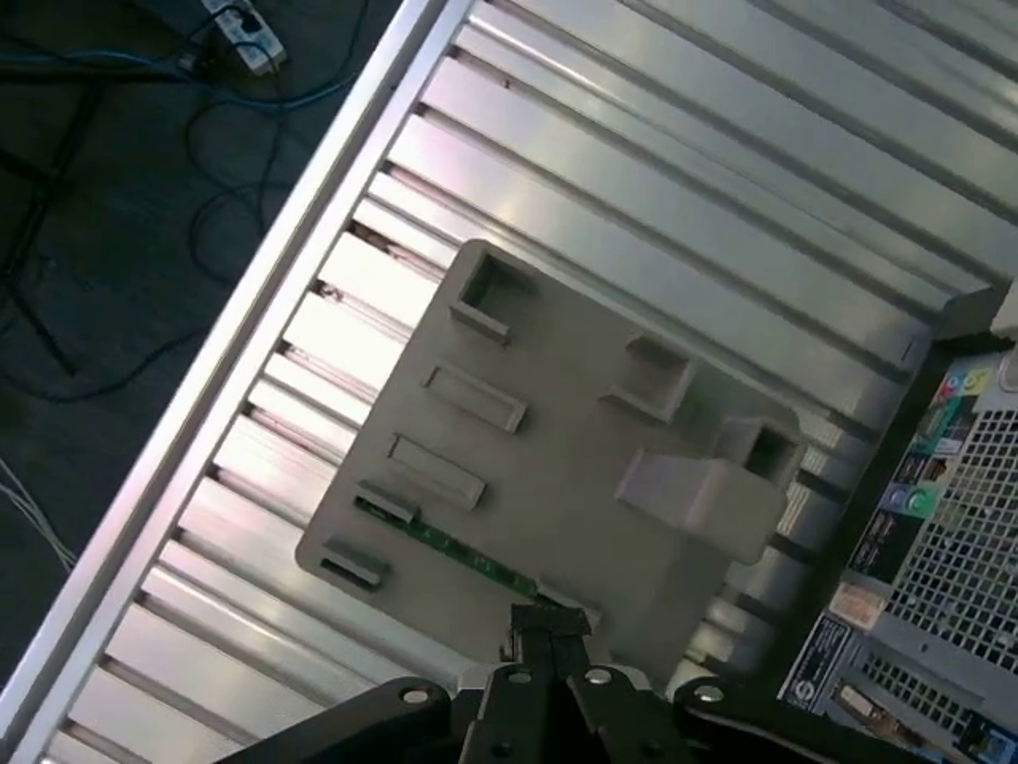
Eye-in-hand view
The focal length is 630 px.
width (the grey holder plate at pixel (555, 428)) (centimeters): 21.8
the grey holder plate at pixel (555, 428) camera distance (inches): 13.7
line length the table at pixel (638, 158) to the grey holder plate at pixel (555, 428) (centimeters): 16.5
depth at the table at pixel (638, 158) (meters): 0.366
